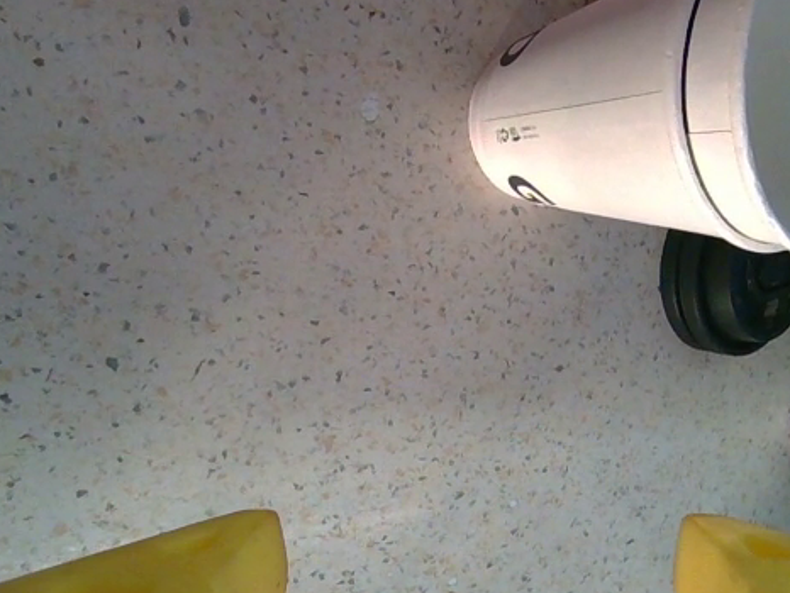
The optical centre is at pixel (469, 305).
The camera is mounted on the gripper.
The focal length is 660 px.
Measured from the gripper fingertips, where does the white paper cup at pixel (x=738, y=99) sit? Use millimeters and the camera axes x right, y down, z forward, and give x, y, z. (57, -79, 48)
